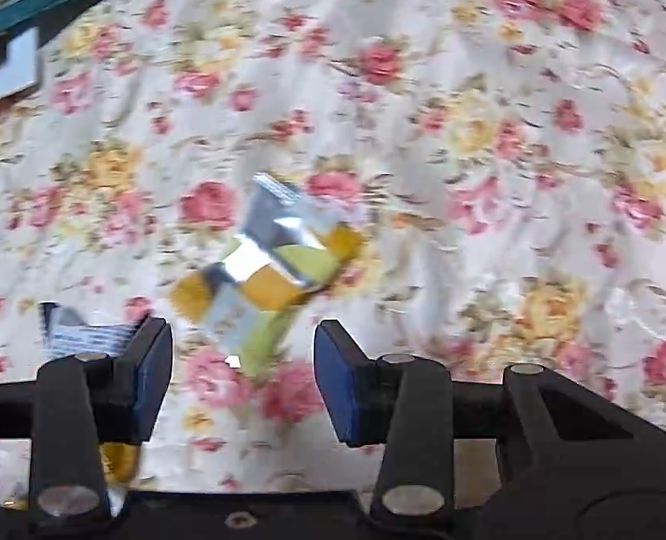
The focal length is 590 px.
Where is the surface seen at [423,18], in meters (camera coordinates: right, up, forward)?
(0.049, 0.126, 0.278)

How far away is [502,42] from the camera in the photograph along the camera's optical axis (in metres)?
0.27

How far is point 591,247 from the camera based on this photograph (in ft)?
0.76

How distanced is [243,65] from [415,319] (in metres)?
0.15

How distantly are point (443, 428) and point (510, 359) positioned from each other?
0.16 metres

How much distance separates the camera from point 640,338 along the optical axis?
0.22 metres

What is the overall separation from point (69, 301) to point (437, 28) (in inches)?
8.87

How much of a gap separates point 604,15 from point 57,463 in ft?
1.00

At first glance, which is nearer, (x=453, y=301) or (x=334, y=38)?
(x=453, y=301)

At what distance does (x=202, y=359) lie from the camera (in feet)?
0.81

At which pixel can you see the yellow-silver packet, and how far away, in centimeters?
(270, 271), 23.9 centimeters

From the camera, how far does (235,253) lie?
24.3 centimetres

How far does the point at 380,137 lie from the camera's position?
26.2 centimetres

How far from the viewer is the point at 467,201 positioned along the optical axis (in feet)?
0.82

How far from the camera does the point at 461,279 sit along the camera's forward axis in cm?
24.0

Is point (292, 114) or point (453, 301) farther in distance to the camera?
point (292, 114)

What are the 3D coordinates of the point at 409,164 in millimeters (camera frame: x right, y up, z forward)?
(34, 45, 255)

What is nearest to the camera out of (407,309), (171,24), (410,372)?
(410,372)
